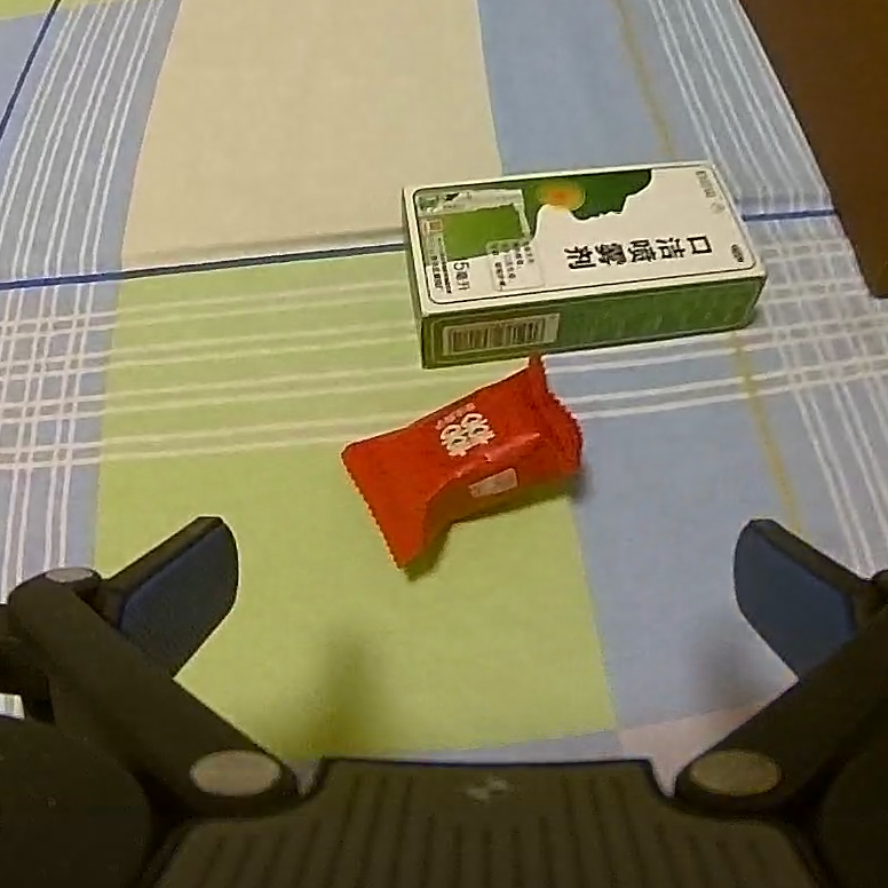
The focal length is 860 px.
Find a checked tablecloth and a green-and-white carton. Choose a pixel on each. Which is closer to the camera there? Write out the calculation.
Checked tablecloth: pixel (304, 79), depth ≈ 34.6 cm
Green-and-white carton: pixel (585, 262), depth ≈ 26.7 cm
Compare the depths: 26.7 < 34.6
Answer: green-and-white carton
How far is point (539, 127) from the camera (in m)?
0.337
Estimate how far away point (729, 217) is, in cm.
28.1
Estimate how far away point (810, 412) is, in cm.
27.4
